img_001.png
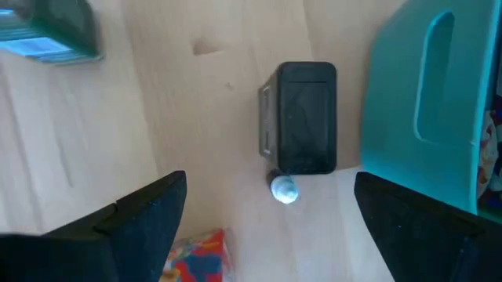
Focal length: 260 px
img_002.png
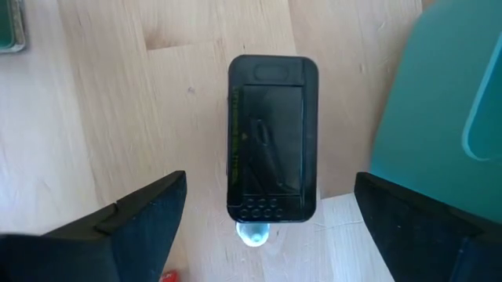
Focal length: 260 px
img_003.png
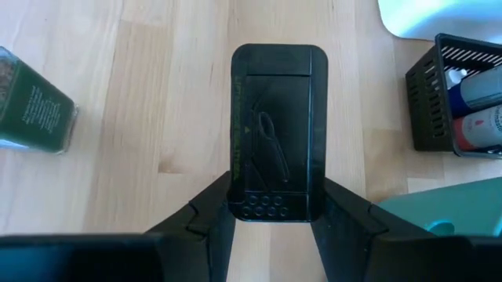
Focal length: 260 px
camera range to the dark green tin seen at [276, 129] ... 8.0 cm
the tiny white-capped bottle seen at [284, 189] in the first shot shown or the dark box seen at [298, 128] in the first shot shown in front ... The dark box
